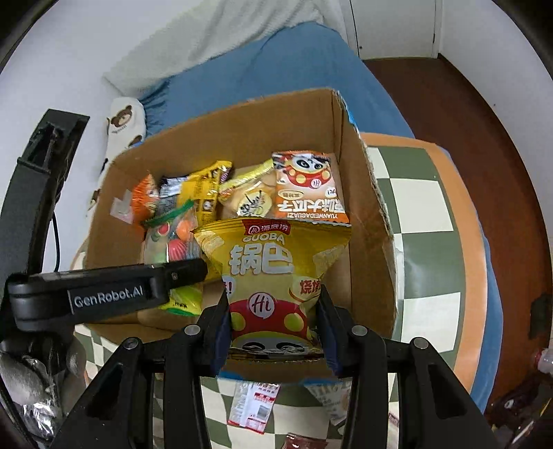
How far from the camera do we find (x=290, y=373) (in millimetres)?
121

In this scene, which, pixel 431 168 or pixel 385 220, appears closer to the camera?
pixel 385 220

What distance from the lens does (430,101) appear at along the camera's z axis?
94.4 centimetres

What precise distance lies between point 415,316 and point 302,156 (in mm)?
228

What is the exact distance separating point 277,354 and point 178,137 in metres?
0.257

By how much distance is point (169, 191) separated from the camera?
0.275 meters

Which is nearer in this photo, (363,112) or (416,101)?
(363,112)

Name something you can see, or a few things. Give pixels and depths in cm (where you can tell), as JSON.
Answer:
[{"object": "yellow GUOBA bag", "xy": [273, 273], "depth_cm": 9.1}, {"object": "bear-print pillow", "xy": [124, 121], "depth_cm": 93.4}, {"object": "green-and-white checked cloth", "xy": [425, 214], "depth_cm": 21.2}, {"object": "orange panda-print packet", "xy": [309, 188], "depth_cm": 22.2}, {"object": "dark wooden floor", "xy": [460, 104]}, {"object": "blue bed cover", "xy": [277, 66], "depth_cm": 78.1}]

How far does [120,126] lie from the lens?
92.9 centimetres

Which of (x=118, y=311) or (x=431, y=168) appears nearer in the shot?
(x=118, y=311)

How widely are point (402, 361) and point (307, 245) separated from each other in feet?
0.214

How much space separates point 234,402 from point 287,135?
35.7 cm

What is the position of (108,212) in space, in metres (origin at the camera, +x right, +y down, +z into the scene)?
(-0.252, -0.033, 0.251)

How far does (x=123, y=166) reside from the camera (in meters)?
0.264

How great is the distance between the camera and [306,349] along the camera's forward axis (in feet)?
0.284

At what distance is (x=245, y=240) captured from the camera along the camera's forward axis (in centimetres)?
9.9

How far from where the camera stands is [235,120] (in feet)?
0.700

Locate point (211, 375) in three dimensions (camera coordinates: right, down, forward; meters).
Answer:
(-0.022, 0.049, 0.060)
